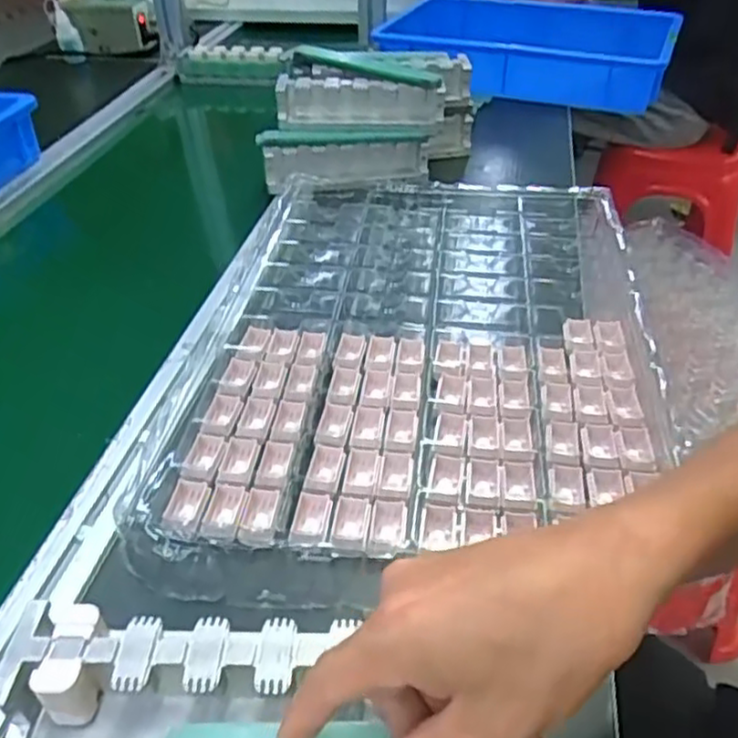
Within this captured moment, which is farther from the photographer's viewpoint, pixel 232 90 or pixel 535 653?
pixel 232 90

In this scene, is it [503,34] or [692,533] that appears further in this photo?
[503,34]

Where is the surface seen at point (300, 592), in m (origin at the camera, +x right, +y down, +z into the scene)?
(-0.039, 0.128, 0.392)

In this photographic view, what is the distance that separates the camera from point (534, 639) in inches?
9.19

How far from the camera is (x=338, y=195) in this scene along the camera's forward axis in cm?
80.1

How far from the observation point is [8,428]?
3.387 feet

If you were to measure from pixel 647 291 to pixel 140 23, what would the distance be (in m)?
0.989

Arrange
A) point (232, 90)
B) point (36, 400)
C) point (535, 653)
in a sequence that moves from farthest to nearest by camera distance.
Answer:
point (232, 90) > point (36, 400) > point (535, 653)

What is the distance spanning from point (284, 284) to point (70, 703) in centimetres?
40.3

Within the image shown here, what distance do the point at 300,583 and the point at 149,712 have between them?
102 millimetres

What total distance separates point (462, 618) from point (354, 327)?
0.351 meters

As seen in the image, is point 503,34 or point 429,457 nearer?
point 429,457

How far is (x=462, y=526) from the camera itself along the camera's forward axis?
0.423m

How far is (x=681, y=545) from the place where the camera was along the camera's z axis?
0.247m

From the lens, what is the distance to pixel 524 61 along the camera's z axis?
99.6 centimetres

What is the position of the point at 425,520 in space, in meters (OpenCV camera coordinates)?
(0.035, 0.094, 0.426)

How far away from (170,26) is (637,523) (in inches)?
48.51

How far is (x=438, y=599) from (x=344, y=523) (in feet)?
0.604

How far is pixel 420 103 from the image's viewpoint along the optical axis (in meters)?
0.792

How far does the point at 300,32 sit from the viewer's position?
5.036ft

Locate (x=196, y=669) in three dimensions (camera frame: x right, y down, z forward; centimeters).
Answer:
(-8.0, 13.9, 31.5)

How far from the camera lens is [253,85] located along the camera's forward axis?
3.919 feet

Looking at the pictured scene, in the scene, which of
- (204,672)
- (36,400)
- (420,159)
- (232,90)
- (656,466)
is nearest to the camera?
(204,672)
